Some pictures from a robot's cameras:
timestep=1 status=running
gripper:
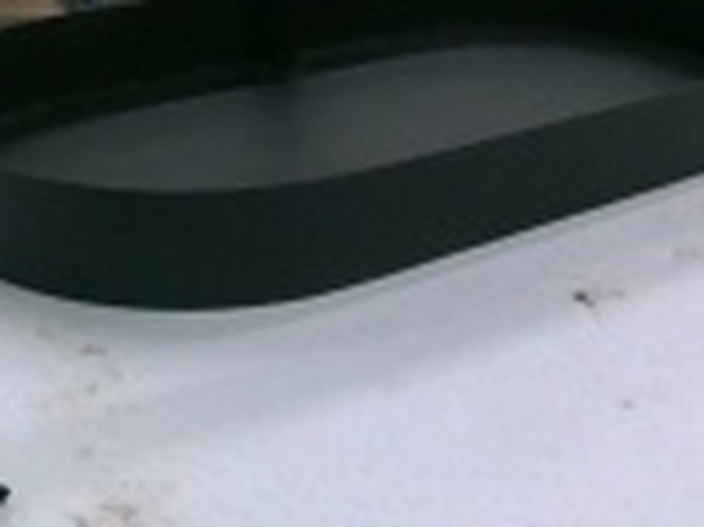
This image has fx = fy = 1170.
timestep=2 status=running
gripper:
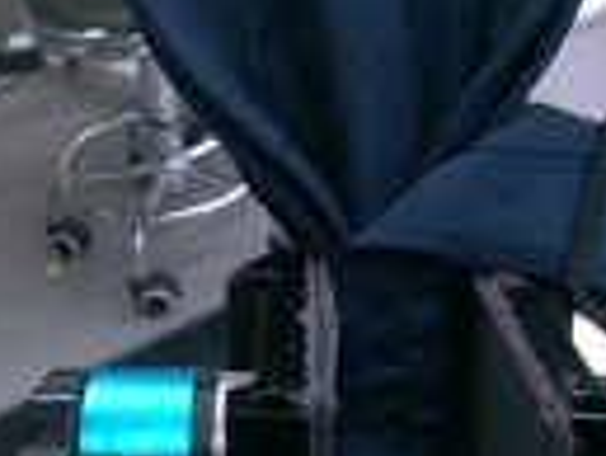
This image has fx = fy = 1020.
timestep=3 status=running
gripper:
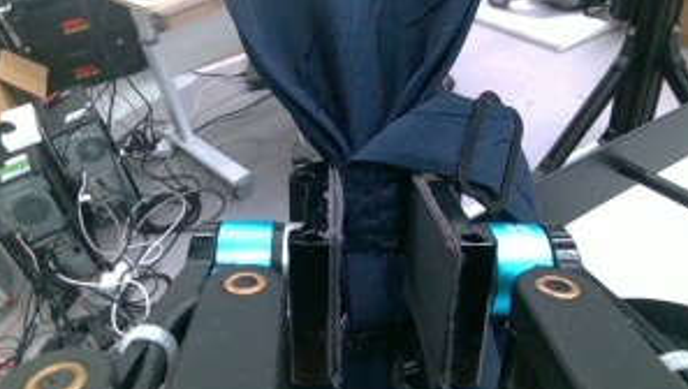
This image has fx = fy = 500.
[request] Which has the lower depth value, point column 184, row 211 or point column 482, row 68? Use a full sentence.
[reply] Comparing point column 184, row 211 and point column 482, row 68, the smaller distance from the camera belongs to point column 184, row 211.
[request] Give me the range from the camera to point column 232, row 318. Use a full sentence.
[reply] The range from the camera to point column 232, row 318 is 6.3cm.
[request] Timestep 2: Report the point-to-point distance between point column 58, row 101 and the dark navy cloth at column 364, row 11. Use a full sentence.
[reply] A straight line from point column 58, row 101 to the dark navy cloth at column 364, row 11 would be 204.1cm long.
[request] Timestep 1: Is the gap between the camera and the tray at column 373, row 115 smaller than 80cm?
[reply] yes
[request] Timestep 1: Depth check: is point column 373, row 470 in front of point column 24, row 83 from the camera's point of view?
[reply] yes
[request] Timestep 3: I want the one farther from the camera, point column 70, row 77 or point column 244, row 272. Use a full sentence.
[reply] Of the pair point column 70, row 77 and point column 244, row 272, the one farther out is point column 70, row 77.
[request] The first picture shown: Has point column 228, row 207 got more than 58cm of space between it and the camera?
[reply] no
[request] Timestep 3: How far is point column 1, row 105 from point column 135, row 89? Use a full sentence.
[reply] The distance separating point column 1, row 105 and point column 135, row 89 is roughly 58.9cm.
